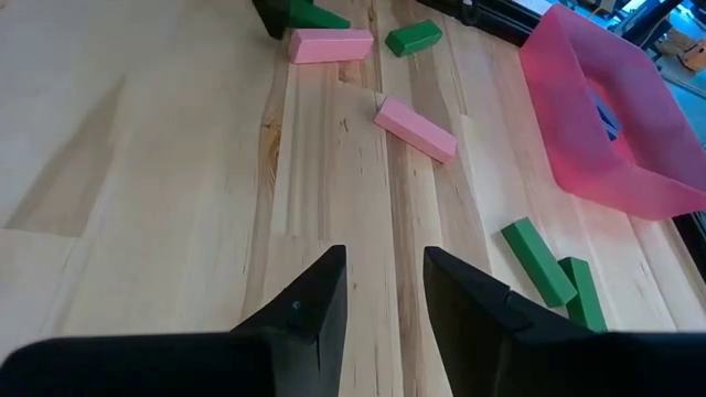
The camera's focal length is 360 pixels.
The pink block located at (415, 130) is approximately 2.6 cm in width.
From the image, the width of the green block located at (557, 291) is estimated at 2.5 cm.
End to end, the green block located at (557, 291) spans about 7.3 cm.
